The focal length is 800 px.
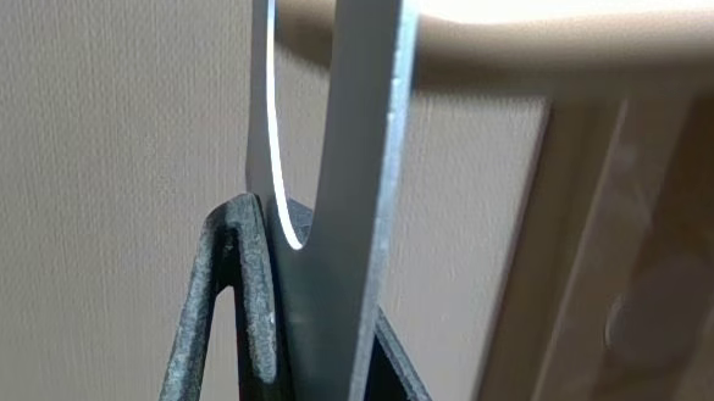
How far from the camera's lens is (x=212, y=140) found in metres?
0.193

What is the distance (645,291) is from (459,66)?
15.3 centimetres

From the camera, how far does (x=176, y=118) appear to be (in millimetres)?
188

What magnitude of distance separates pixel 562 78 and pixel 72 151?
0.118 m

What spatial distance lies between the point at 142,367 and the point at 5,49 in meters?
0.098

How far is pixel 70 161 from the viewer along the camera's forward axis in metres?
0.183

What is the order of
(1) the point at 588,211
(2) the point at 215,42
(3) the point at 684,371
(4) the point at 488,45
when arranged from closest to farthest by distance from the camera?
1. (4) the point at 488,45
2. (2) the point at 215,42
3. (1) the point at 588,211
4. (3) the point at 684,371

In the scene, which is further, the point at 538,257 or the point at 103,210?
the point at 538,257

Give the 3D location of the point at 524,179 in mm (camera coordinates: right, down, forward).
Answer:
(43, -5, 228)

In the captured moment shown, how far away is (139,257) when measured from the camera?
7.91 inches

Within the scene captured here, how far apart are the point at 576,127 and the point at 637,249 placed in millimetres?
40

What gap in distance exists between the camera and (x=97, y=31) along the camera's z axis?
6.75 inches

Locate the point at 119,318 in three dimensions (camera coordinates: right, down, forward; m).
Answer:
(-0.064, 0.032, 0.207)

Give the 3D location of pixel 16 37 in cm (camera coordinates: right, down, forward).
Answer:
(-7.4, -3.6, 16.6)

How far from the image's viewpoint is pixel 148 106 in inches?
7.23

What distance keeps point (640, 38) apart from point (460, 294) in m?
0.141

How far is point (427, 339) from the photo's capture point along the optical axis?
248 mm

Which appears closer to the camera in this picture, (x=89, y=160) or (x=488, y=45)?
(x=488, y=45)

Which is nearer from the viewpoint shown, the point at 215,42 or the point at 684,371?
the point at 215,42

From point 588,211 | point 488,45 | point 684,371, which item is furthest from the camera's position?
point 684,371

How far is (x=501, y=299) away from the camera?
0.809ft

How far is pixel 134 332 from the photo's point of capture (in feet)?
0.693
